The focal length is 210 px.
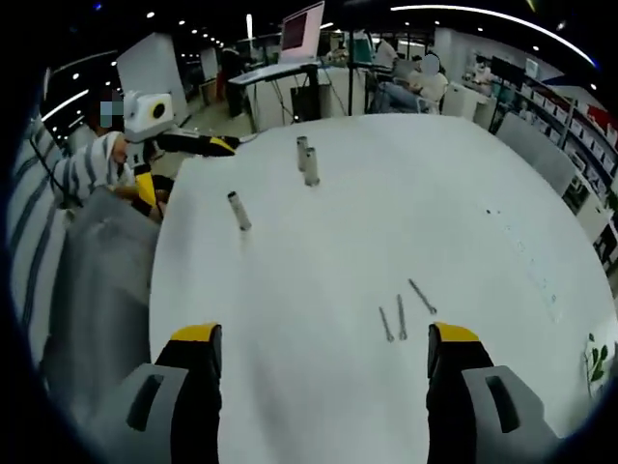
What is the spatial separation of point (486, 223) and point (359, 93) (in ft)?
6.719

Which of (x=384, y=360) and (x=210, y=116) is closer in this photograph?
(x=384, y=360)

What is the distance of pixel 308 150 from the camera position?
292 mm

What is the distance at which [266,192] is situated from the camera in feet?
1.099

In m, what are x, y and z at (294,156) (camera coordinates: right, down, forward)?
(-0.051, -0.169, 0.407)

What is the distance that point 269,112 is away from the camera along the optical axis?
3.429 ft

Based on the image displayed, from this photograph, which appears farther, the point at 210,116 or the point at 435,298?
the point at 210,116

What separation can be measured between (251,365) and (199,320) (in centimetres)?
8.6

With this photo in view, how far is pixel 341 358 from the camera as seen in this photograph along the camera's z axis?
0.574 feet

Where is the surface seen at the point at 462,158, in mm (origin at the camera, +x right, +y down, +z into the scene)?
(370, -203, 408)

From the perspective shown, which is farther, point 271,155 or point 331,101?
point 331,101

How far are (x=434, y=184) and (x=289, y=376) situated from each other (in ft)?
1.247

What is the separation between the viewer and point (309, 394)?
15.2 cm

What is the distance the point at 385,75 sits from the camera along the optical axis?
2.081 metres

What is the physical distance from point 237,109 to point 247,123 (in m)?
0.719

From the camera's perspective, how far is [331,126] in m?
0.506

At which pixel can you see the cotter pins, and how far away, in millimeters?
(403, 316), 196 millimeters

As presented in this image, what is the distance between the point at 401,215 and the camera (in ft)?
0.945
